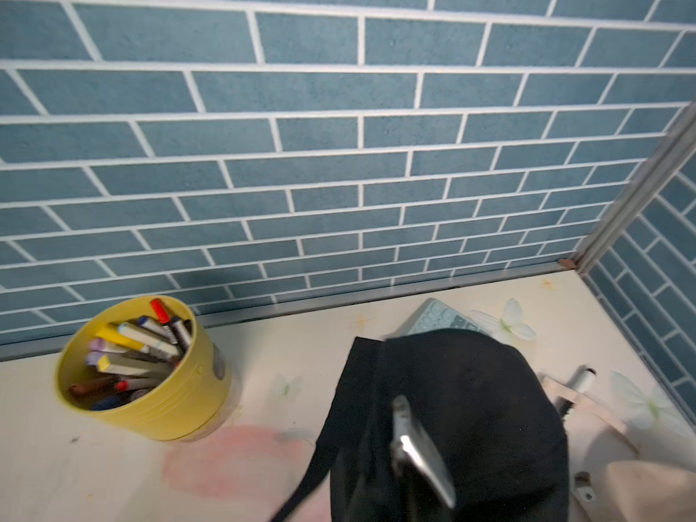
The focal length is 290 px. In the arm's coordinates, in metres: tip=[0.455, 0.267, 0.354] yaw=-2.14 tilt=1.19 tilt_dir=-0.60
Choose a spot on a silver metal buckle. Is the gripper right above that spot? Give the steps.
Silver metal buckle: pixel (420, 452)
Spot straight below the gripper: (371, 517)
Offset right in the image ≈ 0.007 m
Offset up in the image ≈ -0.007 m, after correcting for the viewing angle (in raw pixels, the point is above the landing spot)
Image right, in the arm's axes = (cos(yaw), sin(yaw)) = (cos(-2.14), sin(-2.14)) = (-0.539, -0.842)
Image up, in the arm's axes = (-sin(yaw), cos(yaw)) = (0.842, -0.539)
Move = offset right · image right + offset up · image up = 0.007 · (-0.539, -0.842) + (-0.007) · (0.842, -0.539) = (-0.010, -0.002) m
Target = tip + move = (0.455, 0.267) + (-0.010, -0.002) = (0.445, 0.265) m
Length of the move = √((-0.010)² + (-0.002)²) = 0.010 m
Lined up (within 0.02 m)? 0.010 < 0.02, so yes
